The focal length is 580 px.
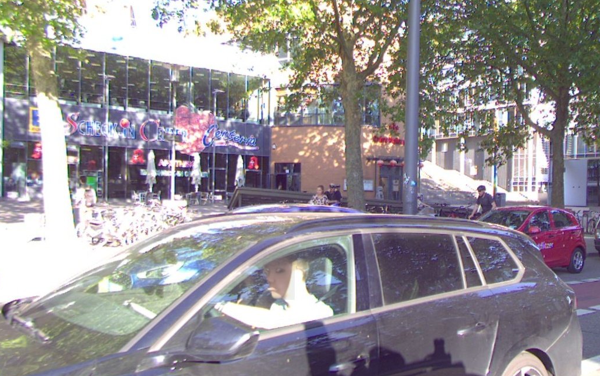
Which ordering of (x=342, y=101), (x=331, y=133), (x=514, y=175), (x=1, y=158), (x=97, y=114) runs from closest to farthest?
(x=342, y=101) < (x=1, y=158) < (x=97, y=114) < (x=331, y=133) < (x=514, y=175)

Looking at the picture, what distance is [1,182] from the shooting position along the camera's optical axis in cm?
3708

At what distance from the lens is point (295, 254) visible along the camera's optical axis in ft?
9.66

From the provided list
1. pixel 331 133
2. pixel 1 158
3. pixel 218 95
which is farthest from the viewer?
pixel 218 95

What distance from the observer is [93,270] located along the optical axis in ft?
10.3

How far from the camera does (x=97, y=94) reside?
41.7m

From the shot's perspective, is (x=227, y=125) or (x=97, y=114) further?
(x=227, y=125)

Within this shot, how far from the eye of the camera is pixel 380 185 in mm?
44387

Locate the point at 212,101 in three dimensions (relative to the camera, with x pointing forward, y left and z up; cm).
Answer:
(4310, 623, 600)

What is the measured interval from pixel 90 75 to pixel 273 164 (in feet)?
55.5

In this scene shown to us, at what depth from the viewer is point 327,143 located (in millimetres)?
45147

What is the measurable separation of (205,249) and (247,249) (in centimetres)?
19

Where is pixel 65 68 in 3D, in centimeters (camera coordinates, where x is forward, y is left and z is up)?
(4737, 1812, 888)

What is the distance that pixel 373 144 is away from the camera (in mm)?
45004

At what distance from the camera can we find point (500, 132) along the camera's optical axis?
101 ft

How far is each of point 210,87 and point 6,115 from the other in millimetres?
18727

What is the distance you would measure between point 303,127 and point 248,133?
168 inches

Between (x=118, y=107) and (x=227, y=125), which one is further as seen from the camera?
(x=227, y=125)

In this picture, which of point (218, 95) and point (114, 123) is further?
point (218, 95)

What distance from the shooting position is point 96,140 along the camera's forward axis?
132 feet

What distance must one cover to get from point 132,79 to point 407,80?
40.5 metres

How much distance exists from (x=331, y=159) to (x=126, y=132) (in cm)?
1487

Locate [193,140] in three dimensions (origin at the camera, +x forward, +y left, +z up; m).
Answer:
(43.71, 7.74, 3.30)
